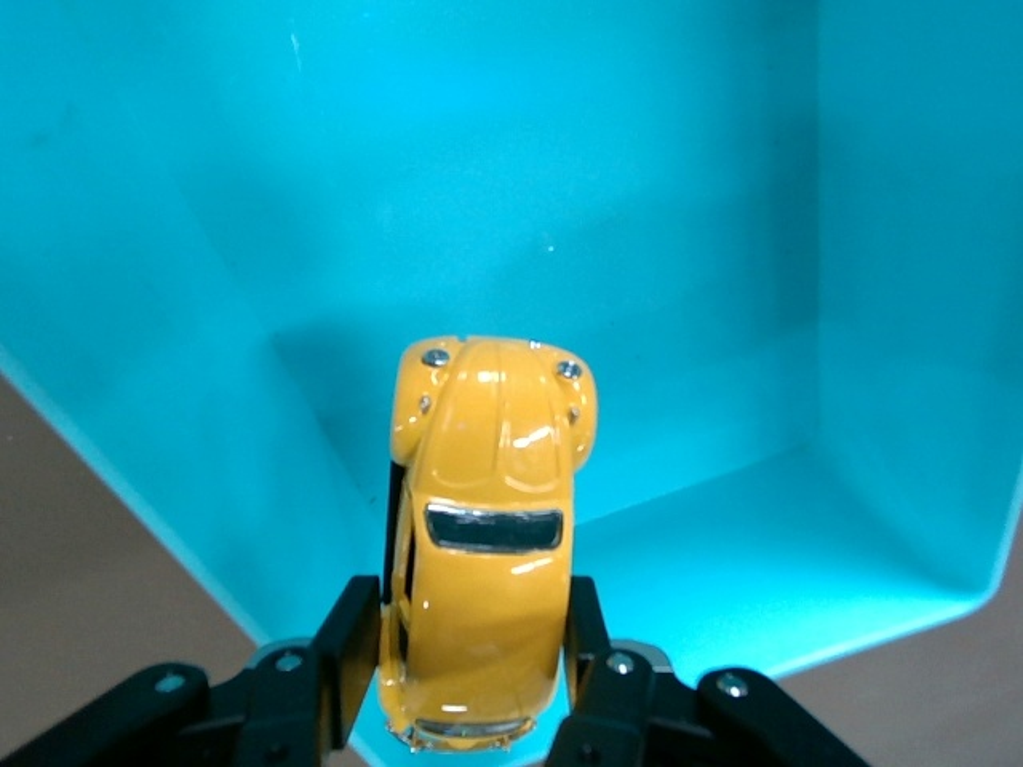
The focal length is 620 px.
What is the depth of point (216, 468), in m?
0.174
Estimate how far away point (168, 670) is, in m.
0.110
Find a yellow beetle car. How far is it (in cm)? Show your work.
Position in the image: (496, 414)
Endpoints: (391, 540), (571, 549)
Size in pixels = sqrt((571 - 391)**2 + (549 - 540)**2) = 180 px
Physical size ~ 3.9 cm
Depth = focal length * physical size / size in pixels = 620 * 3.9 / 180 = 13.4 cm
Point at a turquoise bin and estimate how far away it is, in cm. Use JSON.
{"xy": [752, 203], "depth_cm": 23.7}
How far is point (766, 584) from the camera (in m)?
0.262
